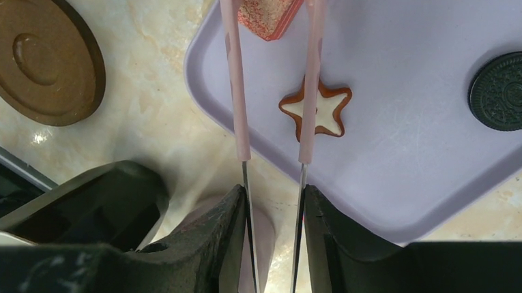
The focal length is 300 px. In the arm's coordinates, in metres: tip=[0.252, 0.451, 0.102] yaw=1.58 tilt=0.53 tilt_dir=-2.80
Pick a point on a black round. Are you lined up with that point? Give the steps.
Black round: at (516, 84)
Going straight down, the gripper lands at: (297, 140)
Gap right in the picture ~ 0.128 m
Gap up in the picture ~ 0.048 m
Picture right, in the arm's axes = (cos(yaw), sin(yaw)) = (cos(1.58), sin(1.58)) = (-0.009, 1.000)
Picture up, in the arm's axes = (-sin(yaw), cos(yaw)) = (-1.000, -0.009)
Move = gap right * picture right + gap up * picture up = 0.128 * (-0.009, 1.000) + 0.048 * (-1.000, -0.009) = (-0.049, 0.128) m
Target = tip + move = (0.252, 0.451) + (-0.049, 0.128) = (0.203, 0.579) m
Distance to move = sqrt((-0.049)**2 + 0.128**2) = 0.137 m
Lined up (within 0.02 m)? 0.137 >= 0.02, so no
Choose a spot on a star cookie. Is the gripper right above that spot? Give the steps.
Star cookie: at (334, 99)
Going straight down, the gripper lands at: (297, 140)
Gap right in the picture ~ 0.024 m
Gap up in the picture ~ 0.034 m
Picture right, in the arm's axes = (cos(yaw), sin(yaw)) = (cos(1.58), sin(1.58)) = (-0.009, 1.000)
Picture up, in the arm's axes = (-sin(yaw), cos(yaw)) = (-1.000, -0.009)
Move = gap right * picture right + gap up * picture up = 0.024 * (-0.009, 1.000) + 0.034 * (-1.000, -0.009) = (-0.034, 0.024) m
Target = tip + move = (0.252, 0.451) + (-0.034, 0.024) = (0.218, 0.475) m
Distance to move = sqrt((-0.034)**2 + 0.024**2) = 0.042 m
Lined up (within 0.02 m)? 0.042 >= 0.02, so no
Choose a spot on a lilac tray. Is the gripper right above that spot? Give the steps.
Lilac tray: at (417, 159)
Going straight down, the gripper lands at: (297, 140)
Gap right in the picture ~ 0.086 m
Gap up in the picture ~ -0.010 m
Picture right, in the arm's axes = (cos(yaw), sin(yaw)) = (cos(1.58), sin(1.58)) = (-0.009, 1.000)
Picture up, in the arm's axes = (-sin(yaw), cos(yaw)) = (-1.000, -0.009)
Move = gap right * picture right + gap up * picture up = 0.086 * (-0.009, 1.000) + (-0.010) * (-1.000, -0.009) = (0.009, 0.086) m
Target = tip + move = (0.252, 0.451) + (0.009, 0.086) = (0.261, 0.537) m
Distance to move = sqrt(0.009**2 + 0.086**2) = 0.086 m
Lined up (within 0.02 m)? 0.086 >= 0.02, so no
